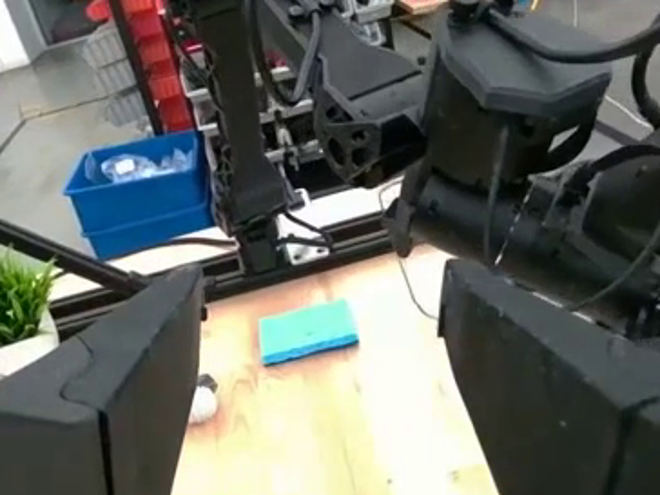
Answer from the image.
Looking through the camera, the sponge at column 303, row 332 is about 63.2 cm away.
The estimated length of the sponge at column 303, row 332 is 10.4 cm.
